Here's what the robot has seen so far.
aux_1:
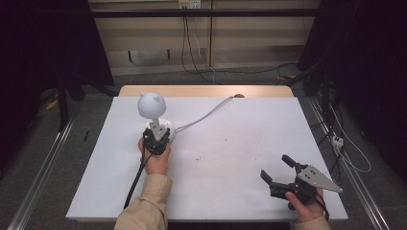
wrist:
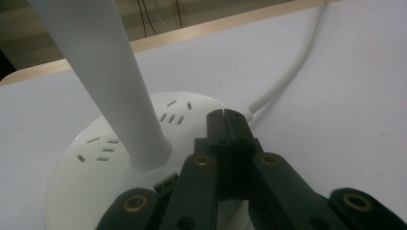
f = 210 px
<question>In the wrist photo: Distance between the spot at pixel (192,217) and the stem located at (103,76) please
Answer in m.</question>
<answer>My estimate is 0.056 m.</answer>
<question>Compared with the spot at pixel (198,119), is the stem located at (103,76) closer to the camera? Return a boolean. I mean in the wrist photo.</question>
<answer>true</answer>
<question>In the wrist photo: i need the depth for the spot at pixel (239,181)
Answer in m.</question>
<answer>Approximately 0.078 m.</answer>
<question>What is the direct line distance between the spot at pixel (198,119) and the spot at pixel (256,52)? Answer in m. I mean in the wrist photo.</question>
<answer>approx 0.143 m</answer>
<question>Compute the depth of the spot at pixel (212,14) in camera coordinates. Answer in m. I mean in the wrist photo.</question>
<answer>The depth is 1.370 m.</answer>
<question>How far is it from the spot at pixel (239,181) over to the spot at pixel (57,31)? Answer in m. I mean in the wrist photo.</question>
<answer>Approximately 0.079 m.</answer>
